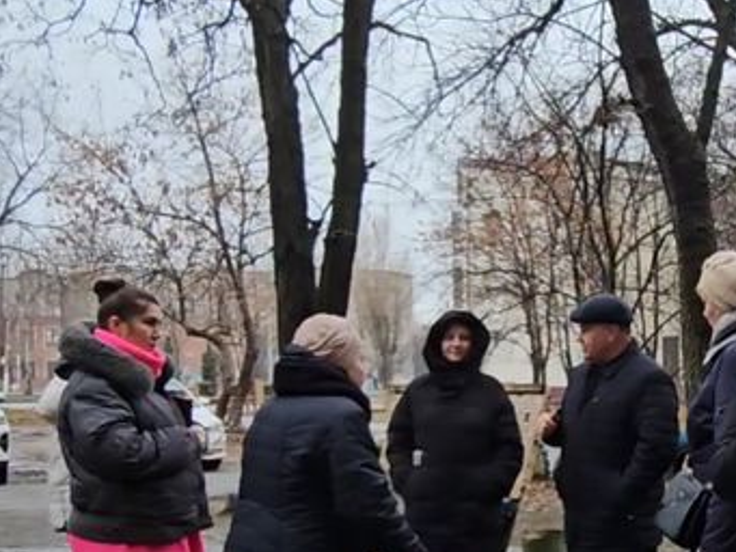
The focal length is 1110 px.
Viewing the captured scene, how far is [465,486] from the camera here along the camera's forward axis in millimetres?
4770

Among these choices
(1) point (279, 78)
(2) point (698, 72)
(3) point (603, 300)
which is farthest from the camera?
(2) point (698, 72)

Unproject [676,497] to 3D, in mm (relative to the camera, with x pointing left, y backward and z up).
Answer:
(-1253, -4343, -896)

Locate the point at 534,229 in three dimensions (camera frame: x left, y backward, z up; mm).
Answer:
(-4049, -26944, 1131)

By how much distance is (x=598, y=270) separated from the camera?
17349mm

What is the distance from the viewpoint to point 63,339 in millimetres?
4068

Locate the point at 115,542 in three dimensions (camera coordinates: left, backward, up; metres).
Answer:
(0.88, -3.97, -0.94)

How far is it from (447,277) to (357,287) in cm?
2203

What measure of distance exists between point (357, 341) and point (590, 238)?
11.5 m

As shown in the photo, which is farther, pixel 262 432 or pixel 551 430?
pixel 551 430

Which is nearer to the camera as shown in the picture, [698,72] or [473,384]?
[473,384]

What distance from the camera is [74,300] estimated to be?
41054mm

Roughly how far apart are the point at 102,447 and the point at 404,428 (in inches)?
61.0

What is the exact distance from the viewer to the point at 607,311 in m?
4.65

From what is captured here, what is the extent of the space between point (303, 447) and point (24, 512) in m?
10.9

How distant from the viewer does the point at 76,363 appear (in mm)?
4095

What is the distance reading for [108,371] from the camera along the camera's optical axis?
158 inches

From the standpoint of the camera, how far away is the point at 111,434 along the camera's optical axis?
3.89 metres

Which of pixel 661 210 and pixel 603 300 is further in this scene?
pixel 661 210

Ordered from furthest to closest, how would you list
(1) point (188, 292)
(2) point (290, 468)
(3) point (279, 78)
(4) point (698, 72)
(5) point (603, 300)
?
(1) point (188, 292), (4) point (698, 72), (3) point (279, 78), (5) point (603, 300), (2) point (290, 468)

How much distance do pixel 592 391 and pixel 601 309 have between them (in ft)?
1.16

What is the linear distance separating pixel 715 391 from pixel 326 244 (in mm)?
7657

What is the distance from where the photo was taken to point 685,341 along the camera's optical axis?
8.22 m
